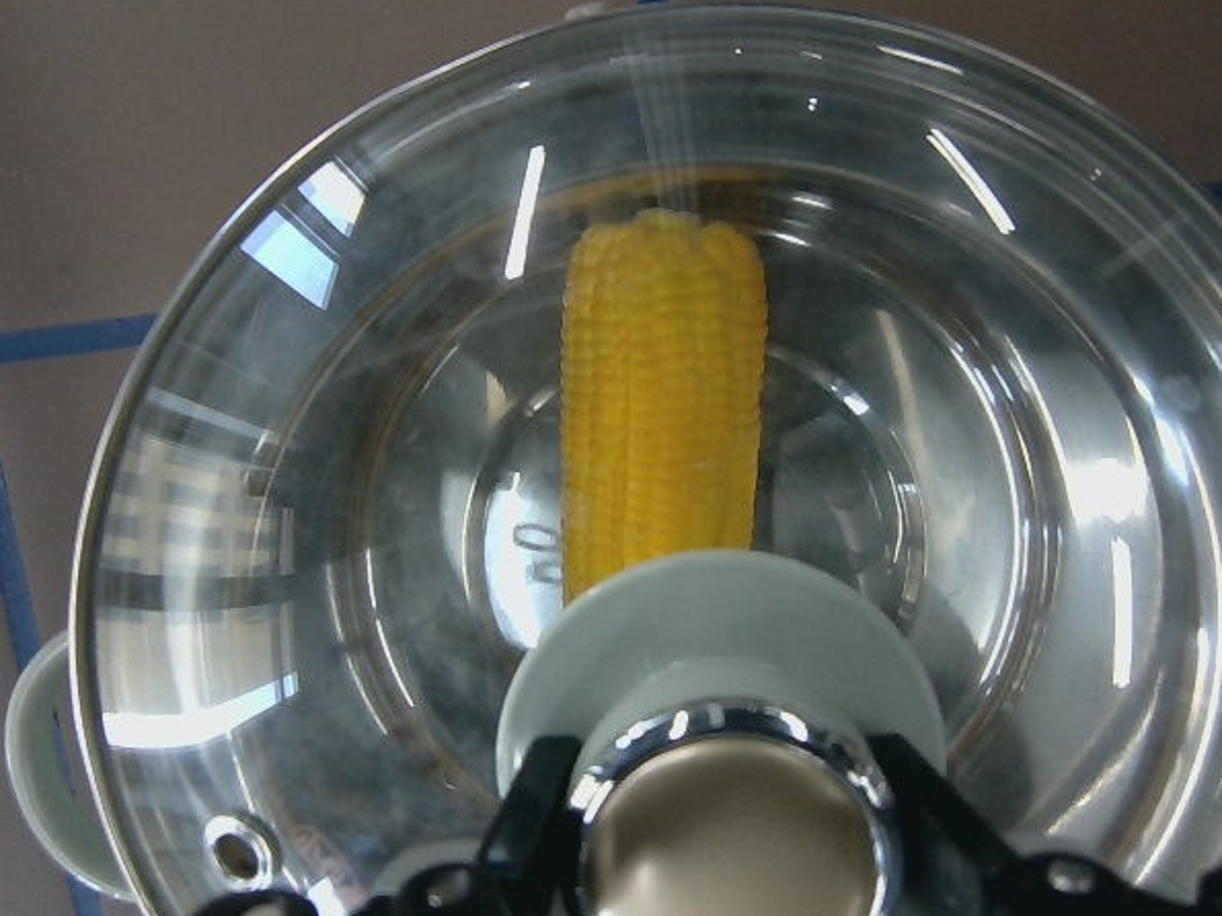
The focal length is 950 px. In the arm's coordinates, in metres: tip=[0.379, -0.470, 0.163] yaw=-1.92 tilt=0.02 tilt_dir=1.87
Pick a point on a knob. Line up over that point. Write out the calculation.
Knob: pixel (728, 826)
Going straight down, the gripper lands at: (717, 781)
Error right in the picture ~ -0.001 m
Error up in the picture ~ 0.008 m, ignoring height (the point only appears below the landing spot because of the viewpoint)
Picture right, in the arm's axes = (cos(yaw), sin(yaw)) = (cos(-1.92), sin(-1.92)) = (-0.342, -0.940)
Picture up, in the arm's axes = (-sin(yaw), cos(yaw)) = (0.940, -0.342)
Move = error right * picture right + error up * picture up = -0.001 * (-0.342, -0.940) + 0.008 * (0.940, -0.342) = (0.008, -0.002) m
Goal = tip + move = (0.379, -0.470) + (0.008, -0.002) = (0.387, -0.472) m
Length of the move = sqrt(0.008**2 + (-0.002)**2) = 0.008 m
Already lined up (within 0.02 m)? 0.008 < 0.02, so yes
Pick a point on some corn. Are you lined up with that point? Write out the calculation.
Corn: pixel (662, 411)
Going straight down, the gripper lands at: (717, 781)
Error right in the picture ~ -0.009 m
Error up in the picture ~ 0.056 m
Picture right, in the arm's axes = (cos(yaw), sin(yaw)) = (cos(-1.92), sin(-1.92)) = (-0.342, -0.940)
Picture up, in the arm's axes = (-sin(yaw), cos(yaw)) = (0.940, -0.342)
Move = error right * picture right + error up * picture up = -0.009 * (-0.342, -0.940) + 0.056 * (0.940, -0.342) = (0.056, -0.011) m
Goal = tip + move = (0.379, -0.470) + (0.056, -0.011) = (0.435, -0.481) m
Length of the move = sqrt(0.056**2 + (-0.011)**2) = 0.057 m
Lined up (within 0.02 m)? 0.057 >= 0.02, so no
